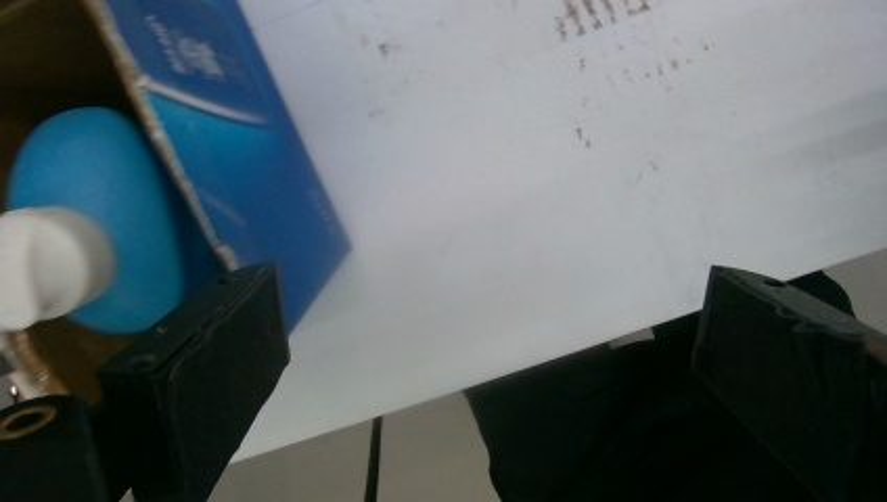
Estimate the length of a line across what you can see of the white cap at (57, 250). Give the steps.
True size ≈ 3.4 cm
Edge pixels: (57, 208), (57, 316)
Size in the image = 316 − 208 = 108 px
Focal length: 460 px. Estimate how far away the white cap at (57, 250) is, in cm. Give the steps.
Depth = focal length × true size ÷ size in the image = 460 × 3.4 ÷ 108 = 14.5 cm
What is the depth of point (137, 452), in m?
0.061
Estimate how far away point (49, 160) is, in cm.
15.3
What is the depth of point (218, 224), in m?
0.168
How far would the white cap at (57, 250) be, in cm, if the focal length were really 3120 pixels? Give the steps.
Depth = focal length × true size ÷ size in the image = 3120 × 3.4 ÷ 108 = 98.2 cm
